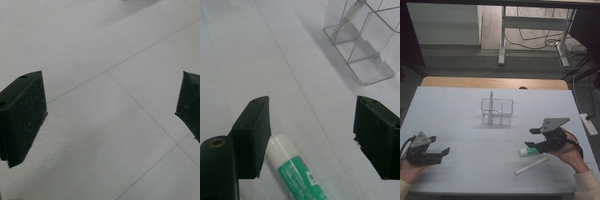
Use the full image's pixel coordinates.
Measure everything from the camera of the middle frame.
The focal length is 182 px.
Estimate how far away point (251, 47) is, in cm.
26.8
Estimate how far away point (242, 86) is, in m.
0.231
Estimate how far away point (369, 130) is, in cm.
8.6
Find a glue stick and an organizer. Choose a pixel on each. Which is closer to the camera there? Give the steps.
Glue stick: pixel (295, 171), depth ≈ 15.6 cm
Organizer: pixel (387, 42), depth ≈ 18.0 cm
Depths: 15.6 < 18.0
Closer: glue stick
